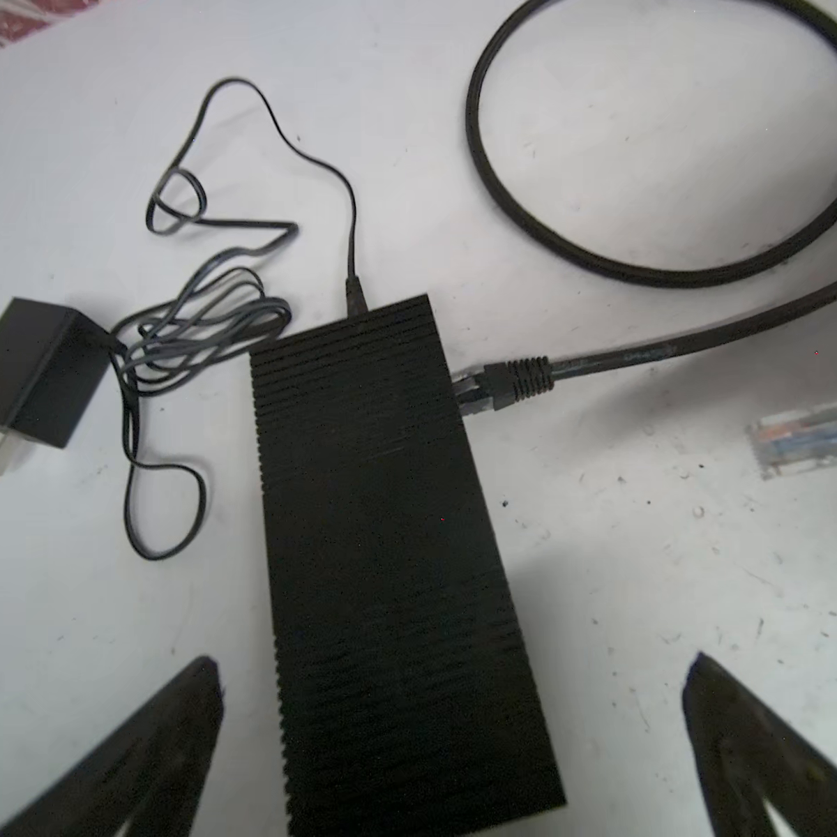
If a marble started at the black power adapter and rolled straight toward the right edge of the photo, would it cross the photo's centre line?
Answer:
Yes.
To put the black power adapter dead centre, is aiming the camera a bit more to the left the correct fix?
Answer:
Yes.
